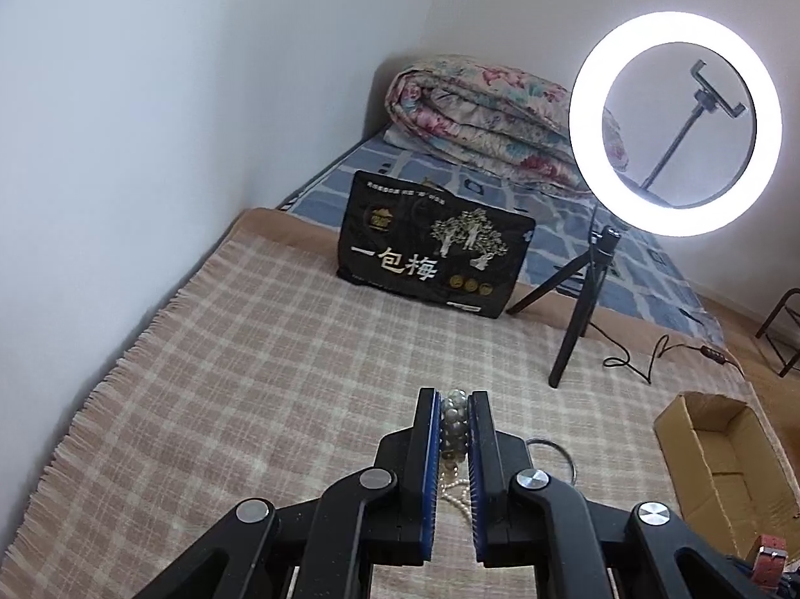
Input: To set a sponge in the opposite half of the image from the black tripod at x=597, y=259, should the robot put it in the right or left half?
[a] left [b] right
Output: [a]
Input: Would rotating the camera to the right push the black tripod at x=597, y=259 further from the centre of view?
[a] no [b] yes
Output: [a]
